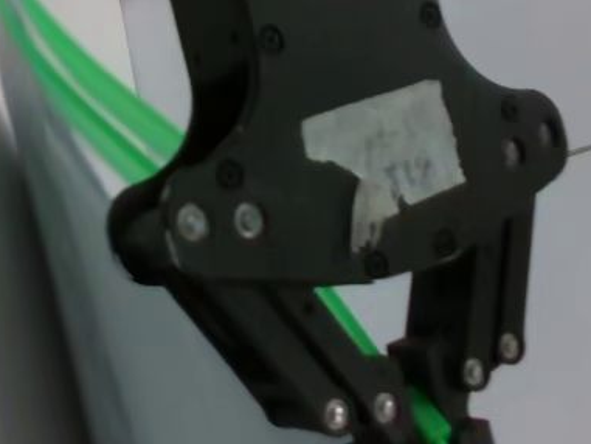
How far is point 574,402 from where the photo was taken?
0.467m

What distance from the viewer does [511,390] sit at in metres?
0.478

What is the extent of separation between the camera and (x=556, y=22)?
2.026 ft

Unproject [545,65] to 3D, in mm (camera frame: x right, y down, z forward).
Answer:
(156, -98, 596)

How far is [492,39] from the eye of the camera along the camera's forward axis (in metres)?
0.622

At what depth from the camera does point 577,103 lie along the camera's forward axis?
0.573m

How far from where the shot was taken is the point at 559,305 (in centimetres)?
49.8

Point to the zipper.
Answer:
(67, 81)

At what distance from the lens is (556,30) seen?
24.17 inches

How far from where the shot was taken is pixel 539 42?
0.611m
